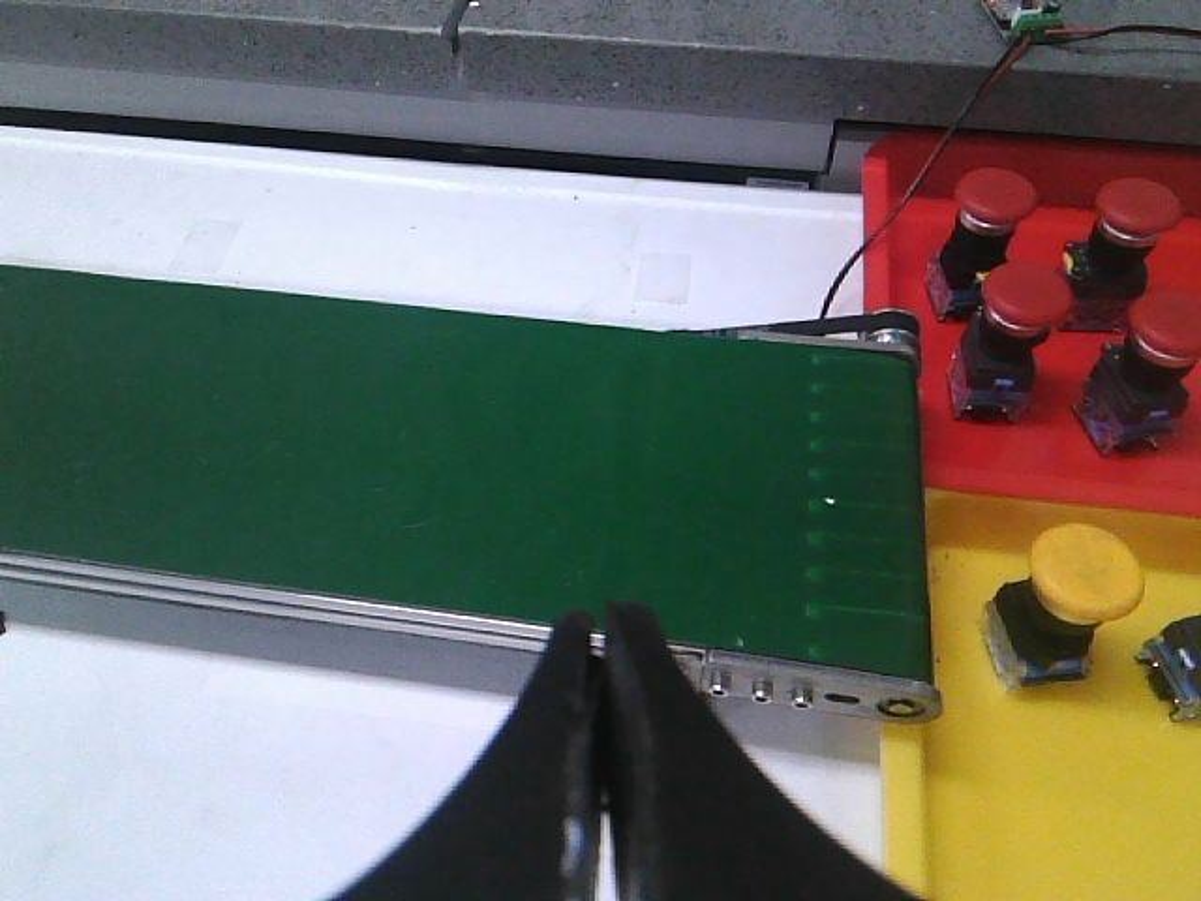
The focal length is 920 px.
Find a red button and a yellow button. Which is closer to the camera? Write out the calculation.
Red button: pixel (995, 196), depth ≈ 44.7 cm
Yellow button: pixel (1085, 573), depth ≈ 32.6 cm
Comparison: 32.6 < 44.7
Closer: yellow button
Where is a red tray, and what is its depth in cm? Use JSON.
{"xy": [1044, 458], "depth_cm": 44.5}
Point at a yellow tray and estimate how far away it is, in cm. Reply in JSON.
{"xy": [1057, 793], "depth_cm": 35.4}
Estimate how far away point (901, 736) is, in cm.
34.7
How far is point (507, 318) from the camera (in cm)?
41.9
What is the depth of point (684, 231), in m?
0.555
